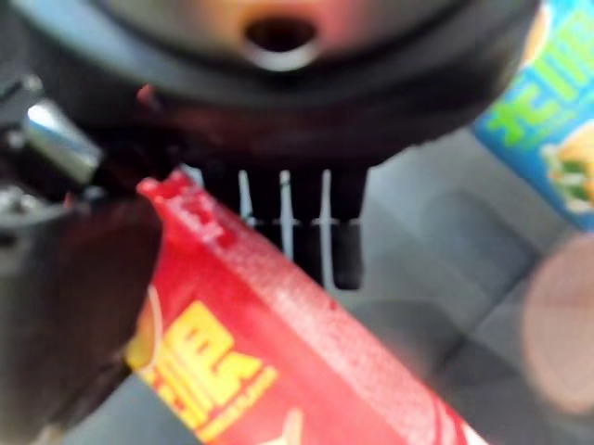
In terms of depth, which comes first from the camera: the surface at (406, 184) or the surface at (161, 271)?
Answer: surface at (161, 271)
In terms of depth, which comes first from the camera: the surface at (479, 238) or the surface at (19, 422)?
Answer: surface at (19, 422)
In terms of depth, which comes first from the camera: the surface at (277, 80) or the surface at (364, 192)?
Answer: surface at (277, 80)
What depth does the camera see the surface at (412, 269) at? Use millimetres. Leave out the unit.
Answer: 251
What's the spatial distance between the surface at (161, 271) and the surface at (479, 238)? Use millimetres. Leave out the unit.
Answer: 269
If you measured straight from the surface at (364, 192) to the surface at (277, 80) with a ruler, what would you get? Use millimetres. Leave out the unit.
Answer: 66
